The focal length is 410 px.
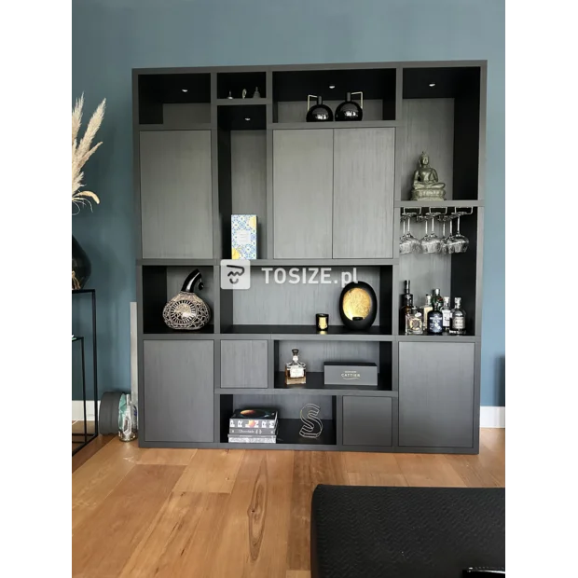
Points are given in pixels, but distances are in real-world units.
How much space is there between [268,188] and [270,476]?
62.0 inches

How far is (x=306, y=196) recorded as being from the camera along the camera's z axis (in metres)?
2.37

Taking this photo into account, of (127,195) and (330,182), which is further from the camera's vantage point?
(127,195)

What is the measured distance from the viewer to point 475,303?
2.33 metres

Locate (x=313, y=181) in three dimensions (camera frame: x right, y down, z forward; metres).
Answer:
(0.14, -0.63, 2.37)

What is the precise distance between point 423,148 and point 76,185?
2.16 metres

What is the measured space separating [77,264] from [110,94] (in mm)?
1253

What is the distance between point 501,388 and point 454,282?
79 cm

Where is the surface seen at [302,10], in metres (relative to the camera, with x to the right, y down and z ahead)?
(0.09, -1.80, 2.63)

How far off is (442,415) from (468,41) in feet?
7.70

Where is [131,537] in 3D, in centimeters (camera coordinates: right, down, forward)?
(-62, 98, 160)

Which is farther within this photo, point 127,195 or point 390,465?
point 127,195

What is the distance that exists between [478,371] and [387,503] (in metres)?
1.50

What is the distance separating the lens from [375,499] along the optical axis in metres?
1.08

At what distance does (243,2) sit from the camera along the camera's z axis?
2654 mm

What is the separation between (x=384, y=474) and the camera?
2.09 metres

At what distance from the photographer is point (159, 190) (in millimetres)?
2408

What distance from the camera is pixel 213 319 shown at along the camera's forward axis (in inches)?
99.6

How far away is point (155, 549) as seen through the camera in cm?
153

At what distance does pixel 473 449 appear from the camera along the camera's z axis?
7.63 ft
